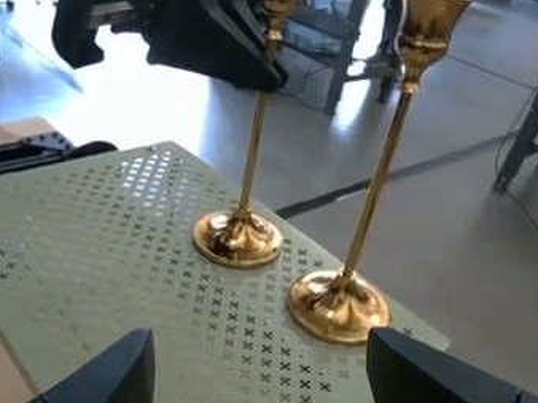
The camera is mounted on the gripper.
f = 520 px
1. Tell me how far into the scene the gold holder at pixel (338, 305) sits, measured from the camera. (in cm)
32.6
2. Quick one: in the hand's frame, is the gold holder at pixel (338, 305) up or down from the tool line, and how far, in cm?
down 8.1
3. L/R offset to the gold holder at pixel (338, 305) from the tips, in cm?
right 6.1
